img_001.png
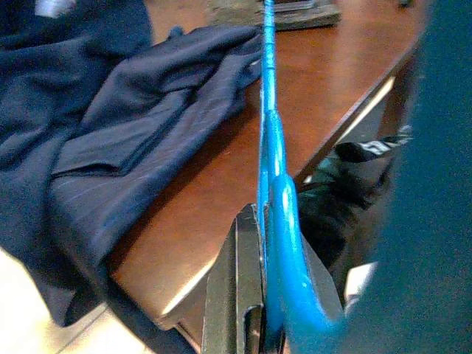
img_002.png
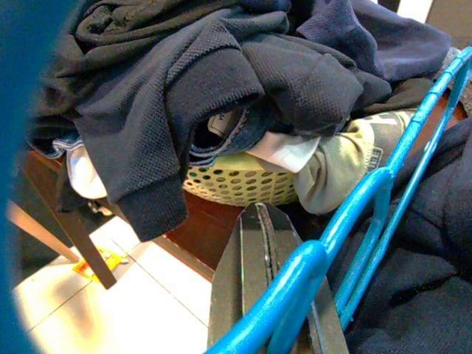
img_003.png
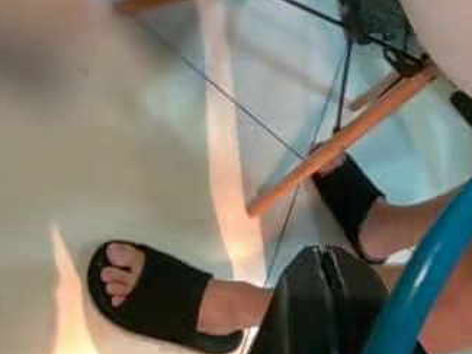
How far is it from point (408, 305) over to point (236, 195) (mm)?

The distance separating point (408, 305) and point (236, 195) is roughly 796mm.

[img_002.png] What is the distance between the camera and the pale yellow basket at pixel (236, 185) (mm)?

Measured from the camera, the pale yellow basket at pixel (236, 185) is 221mm away.

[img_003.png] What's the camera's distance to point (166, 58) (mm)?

In camera coordinates, point (166, 58) has a depth of 827mm.

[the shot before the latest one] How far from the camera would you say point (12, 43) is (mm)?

Point (12, 43) is at a depth of 76mm.

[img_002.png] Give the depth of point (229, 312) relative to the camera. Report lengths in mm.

The distance from the camera to point (229, 312) is 67mm.

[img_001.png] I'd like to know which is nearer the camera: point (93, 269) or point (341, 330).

The nearer to the camera, of point (93, 269) and point (341, 330), is point (341, 330).

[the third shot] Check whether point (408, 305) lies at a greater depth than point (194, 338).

No.

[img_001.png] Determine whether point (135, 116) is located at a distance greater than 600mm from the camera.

No.

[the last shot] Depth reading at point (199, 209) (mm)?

The distance from the camera to point (199, 209) is 816mm.

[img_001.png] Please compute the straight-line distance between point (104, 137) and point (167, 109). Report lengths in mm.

Measured point to point, point (104, 137) and point (167, 109) are 55mm apart.

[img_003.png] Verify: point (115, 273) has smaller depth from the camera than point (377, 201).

Yes.

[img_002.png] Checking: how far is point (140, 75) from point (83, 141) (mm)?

The Euclidean distance from point (140, 75) to point (83, 141) measures 53mm.

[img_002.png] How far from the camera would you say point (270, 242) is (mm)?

Seen from the camera, point (270, 242) lies at a depth of 79mm.

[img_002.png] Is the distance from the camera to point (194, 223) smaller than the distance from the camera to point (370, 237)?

No.

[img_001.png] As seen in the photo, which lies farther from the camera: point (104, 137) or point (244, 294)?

Of point (104, 137) and point (244, 294), the more remote from the camera is point (104, 137).

